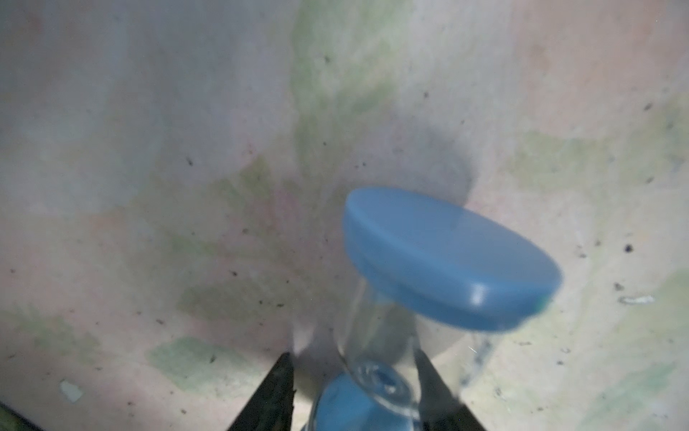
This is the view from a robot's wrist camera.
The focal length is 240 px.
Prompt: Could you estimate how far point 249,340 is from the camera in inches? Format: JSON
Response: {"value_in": 3.8}

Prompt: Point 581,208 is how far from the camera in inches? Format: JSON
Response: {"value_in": 2.9}

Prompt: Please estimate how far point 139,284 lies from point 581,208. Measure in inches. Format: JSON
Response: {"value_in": 5.9}

